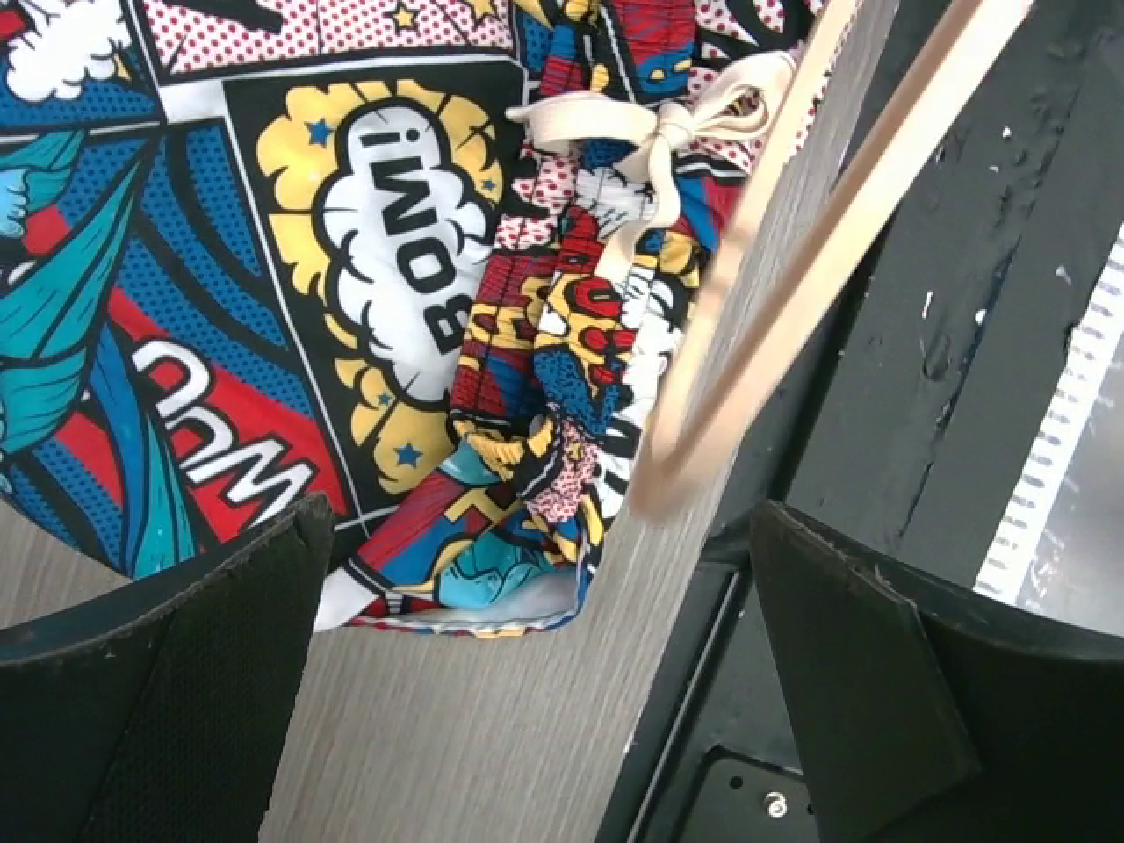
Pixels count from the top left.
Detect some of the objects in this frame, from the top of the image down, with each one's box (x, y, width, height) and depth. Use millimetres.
1. colorful comic print apron: [0, 0, 822, 638]; 264 mm
2. beige fabric strap: [508, 51, 288, 232]; 293 mm
3. white measuring ruler: [975, 228, 149, 376]; 328 mm

